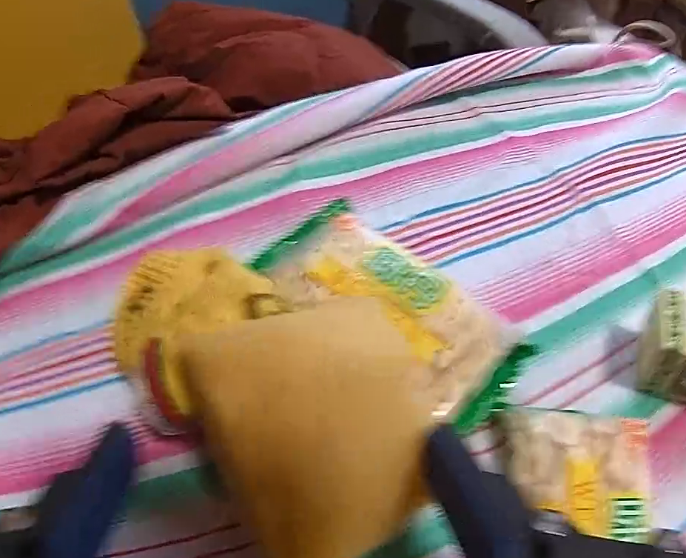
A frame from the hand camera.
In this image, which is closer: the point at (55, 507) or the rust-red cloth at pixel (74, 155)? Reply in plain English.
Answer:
the point at (55, 507)
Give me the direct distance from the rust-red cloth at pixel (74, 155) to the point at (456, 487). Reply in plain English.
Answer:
Approximately 24.5 centimetres.
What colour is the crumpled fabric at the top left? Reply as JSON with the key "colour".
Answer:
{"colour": "rust-red"}
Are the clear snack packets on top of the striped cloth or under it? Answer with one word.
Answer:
On
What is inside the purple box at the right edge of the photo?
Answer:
The box at the right edge isn't purple; it is green and cream.
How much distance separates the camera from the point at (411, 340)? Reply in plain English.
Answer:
Approximately 15.2 centimetres.
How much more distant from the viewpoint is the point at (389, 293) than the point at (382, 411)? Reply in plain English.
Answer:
Something like 6.1 centimetres.
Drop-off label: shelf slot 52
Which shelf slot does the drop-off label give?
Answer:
Slot 52
